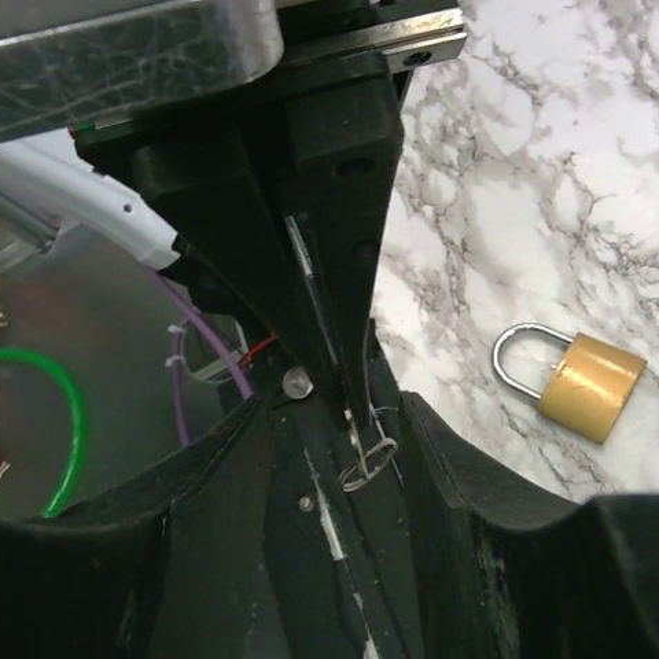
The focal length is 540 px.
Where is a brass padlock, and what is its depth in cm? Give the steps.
Position in the image: (586, 394)
Opposite edges: (499, 338), (623, 403)
Span in the image = √((623 − 499)² + (403 − 338)²) = 140 px
Physical span ≈ 10.0 cm
Depth = focal length × physical span / span in the image = 540 × 10.0 / 140 = 38.6 cm
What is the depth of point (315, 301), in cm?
15.1
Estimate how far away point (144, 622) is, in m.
0.06
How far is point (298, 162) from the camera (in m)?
0.10
